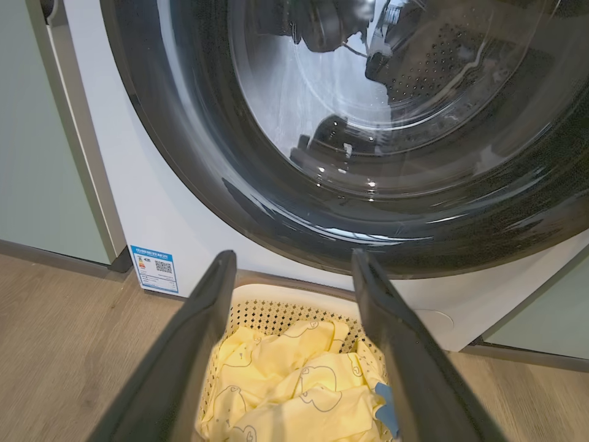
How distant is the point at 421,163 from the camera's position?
12.82 inches

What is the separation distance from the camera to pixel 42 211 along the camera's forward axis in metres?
0.436

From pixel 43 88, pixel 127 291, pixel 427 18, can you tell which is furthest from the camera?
pixel 127 291

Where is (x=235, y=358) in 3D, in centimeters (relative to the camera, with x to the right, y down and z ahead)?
(-8.8, 20.7, 45.8)

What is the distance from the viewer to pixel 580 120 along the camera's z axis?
232mm

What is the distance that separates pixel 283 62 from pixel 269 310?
0.351 metres

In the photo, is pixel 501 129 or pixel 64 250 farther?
pixel 64 250

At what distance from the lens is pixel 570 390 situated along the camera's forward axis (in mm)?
563

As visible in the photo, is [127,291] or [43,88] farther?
[127,291]

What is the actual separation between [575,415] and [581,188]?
544 mm

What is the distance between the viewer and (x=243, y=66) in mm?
270

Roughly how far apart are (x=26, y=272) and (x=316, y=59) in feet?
2.208

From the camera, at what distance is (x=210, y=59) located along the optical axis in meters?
0.257

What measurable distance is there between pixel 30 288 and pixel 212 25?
602mm

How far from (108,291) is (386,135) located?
1.842 feet

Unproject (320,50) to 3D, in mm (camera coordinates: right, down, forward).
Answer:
(23, -152, 266)

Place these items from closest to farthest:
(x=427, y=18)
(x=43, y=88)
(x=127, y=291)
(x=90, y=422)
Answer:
(x=427, y=18)
(x=43, y=88)
(x=90, y=422)
(x=127, y=291)

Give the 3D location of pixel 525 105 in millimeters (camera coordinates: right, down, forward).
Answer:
(212, -106, 268)

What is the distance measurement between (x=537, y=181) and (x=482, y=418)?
0.968 ft

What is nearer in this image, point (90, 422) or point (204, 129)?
point (204, 129)

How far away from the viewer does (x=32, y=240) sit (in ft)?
1.616

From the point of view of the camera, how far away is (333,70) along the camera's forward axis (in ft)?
0.904

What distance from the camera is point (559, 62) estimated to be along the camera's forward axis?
0.239 m
